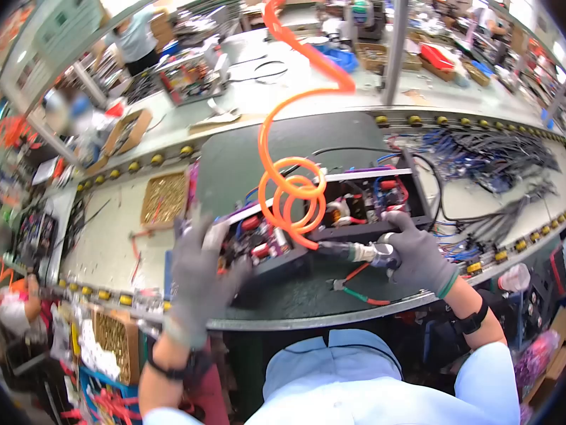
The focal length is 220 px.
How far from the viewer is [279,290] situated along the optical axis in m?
0.465

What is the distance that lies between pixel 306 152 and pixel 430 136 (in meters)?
0.495

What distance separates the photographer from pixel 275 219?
30.1cm

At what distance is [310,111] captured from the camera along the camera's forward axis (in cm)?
68.1

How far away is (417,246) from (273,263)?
0.232 meters

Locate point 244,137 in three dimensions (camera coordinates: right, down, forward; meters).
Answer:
(-0.126, -0.247, 0.679)

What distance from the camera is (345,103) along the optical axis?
699 millimetres

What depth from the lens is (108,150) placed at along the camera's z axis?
2.625ft

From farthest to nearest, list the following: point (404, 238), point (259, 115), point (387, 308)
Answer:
point (259, 115), point (387, 308), point (404, 238)

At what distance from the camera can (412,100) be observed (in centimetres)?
65.1

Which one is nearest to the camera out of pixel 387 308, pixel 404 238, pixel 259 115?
pixel 404 238

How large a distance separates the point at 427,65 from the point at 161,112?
1.320m

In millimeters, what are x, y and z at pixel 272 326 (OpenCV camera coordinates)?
(-21, 256, 439)

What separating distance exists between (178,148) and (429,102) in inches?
40.39

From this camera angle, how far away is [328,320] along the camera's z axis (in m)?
0.425

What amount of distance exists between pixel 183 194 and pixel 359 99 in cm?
72.8

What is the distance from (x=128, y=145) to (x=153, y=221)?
40.7 centimetres

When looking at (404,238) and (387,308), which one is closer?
(404,238)

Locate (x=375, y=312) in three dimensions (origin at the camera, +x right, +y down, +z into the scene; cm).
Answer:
(20.7, 22.4, 41.7)

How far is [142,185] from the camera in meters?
0.807

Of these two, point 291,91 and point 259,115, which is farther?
point 291,91

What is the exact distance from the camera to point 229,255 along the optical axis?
0.405m
